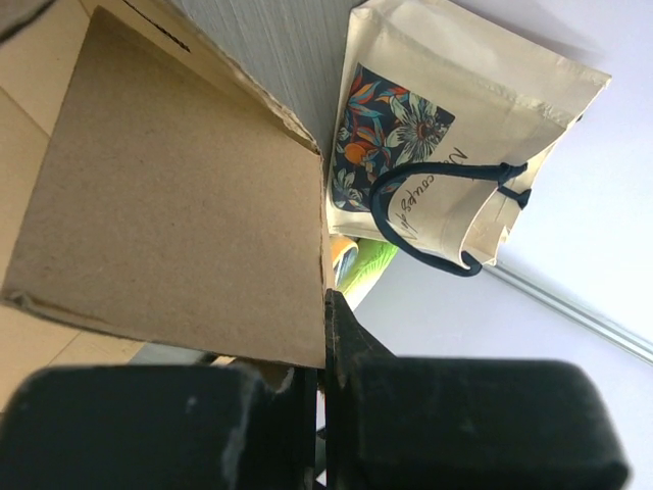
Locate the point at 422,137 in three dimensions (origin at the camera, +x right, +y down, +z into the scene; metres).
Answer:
(0.109, -0.126, 0.458)

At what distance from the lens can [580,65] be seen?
0.446 meters

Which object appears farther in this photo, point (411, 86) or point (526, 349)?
point (526, 349)

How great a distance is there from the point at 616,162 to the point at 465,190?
0.302 meters

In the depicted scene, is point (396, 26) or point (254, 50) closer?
point (254, 50)

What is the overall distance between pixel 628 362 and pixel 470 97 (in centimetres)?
75.3

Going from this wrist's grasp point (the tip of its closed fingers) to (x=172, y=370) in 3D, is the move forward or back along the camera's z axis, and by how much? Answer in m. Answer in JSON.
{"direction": "back", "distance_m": 0.114}

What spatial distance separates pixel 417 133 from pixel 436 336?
0.568 m

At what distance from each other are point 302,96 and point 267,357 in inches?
15.95

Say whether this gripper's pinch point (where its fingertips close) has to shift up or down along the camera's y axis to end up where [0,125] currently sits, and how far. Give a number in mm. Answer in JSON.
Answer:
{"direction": "up", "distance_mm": 86}

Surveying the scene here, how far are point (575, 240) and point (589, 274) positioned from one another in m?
0.103

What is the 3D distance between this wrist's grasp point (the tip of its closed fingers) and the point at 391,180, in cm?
29.5

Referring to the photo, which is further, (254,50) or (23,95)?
(254,50)

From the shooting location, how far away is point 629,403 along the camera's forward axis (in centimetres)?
79.8

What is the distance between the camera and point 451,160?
434 millimetres

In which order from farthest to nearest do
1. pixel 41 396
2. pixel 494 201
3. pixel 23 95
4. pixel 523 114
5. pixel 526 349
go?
1. pixel 526 349
2. pixel 494 201
3. pixel 523 114
4. pixel 23 95
5. pixel 41 396

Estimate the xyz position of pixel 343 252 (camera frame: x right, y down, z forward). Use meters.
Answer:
(0.028, 0.009, 0.703)

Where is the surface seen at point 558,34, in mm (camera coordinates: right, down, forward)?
(264, -244, 453)

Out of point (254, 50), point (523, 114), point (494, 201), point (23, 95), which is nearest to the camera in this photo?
point (23, 95)

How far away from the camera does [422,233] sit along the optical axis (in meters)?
0.446

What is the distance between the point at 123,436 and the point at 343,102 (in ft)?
1.685

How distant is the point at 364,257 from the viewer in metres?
0.827

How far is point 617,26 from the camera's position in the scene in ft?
1.356

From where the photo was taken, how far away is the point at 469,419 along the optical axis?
0.031 metres

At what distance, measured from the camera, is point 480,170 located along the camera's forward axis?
1.196ft

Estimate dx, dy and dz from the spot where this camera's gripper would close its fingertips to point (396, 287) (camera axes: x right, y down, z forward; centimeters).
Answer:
(16.8, 7.8, 81.1)

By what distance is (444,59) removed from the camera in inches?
16.09
